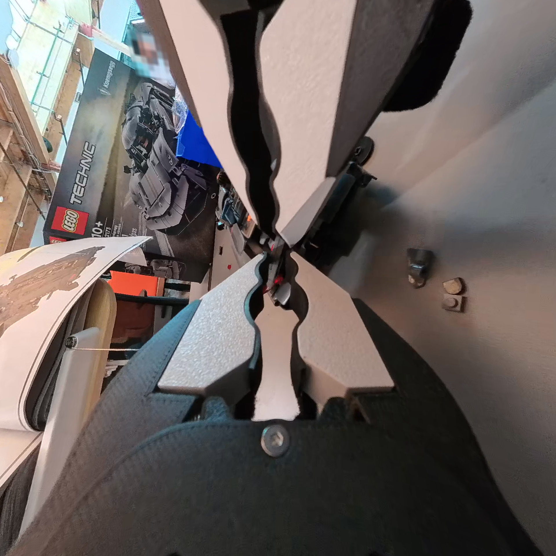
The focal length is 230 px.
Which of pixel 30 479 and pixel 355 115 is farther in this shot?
pixel 30 479

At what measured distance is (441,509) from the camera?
40 mm

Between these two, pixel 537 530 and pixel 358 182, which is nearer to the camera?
pixel 537 530

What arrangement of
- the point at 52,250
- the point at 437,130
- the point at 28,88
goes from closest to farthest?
the point at 437,130 → the point at 52,250 → the point at 28,88

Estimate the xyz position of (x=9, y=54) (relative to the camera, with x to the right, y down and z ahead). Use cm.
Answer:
(-371.4, -309.0, 322.2)

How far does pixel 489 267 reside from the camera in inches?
4.32

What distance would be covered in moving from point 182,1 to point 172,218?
17.35 inches

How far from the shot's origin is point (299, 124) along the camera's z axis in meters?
0.069

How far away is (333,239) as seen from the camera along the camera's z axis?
20.0cm

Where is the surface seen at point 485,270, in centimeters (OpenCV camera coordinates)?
(9.9, -0.4, 11.1)

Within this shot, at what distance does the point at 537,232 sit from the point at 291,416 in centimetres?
20.7

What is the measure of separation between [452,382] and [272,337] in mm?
168

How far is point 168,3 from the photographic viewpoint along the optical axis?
0.068 m

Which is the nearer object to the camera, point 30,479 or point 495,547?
point 495,547

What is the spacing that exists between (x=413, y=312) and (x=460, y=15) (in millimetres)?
120

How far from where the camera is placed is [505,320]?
0.103m

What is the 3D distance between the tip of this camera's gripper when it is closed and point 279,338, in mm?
121

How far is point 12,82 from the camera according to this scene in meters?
3.467

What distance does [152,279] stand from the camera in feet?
5.343

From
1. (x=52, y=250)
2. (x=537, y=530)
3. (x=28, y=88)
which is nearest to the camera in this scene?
(x=537, y=530)

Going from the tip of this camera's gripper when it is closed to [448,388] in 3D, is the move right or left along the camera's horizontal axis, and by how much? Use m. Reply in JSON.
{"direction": "right", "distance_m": 0.085}

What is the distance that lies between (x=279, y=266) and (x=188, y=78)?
0.316 ft

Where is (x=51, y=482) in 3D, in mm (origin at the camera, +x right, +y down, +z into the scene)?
(-195, 176, 201)

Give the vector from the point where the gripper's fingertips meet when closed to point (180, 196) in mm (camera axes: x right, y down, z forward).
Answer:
(-202, -153, 329)

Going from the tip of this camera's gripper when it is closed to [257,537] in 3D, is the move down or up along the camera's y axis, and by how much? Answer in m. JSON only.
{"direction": "down", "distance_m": 0.057}

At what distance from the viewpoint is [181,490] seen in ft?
0.139

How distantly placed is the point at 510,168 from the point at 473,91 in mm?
54
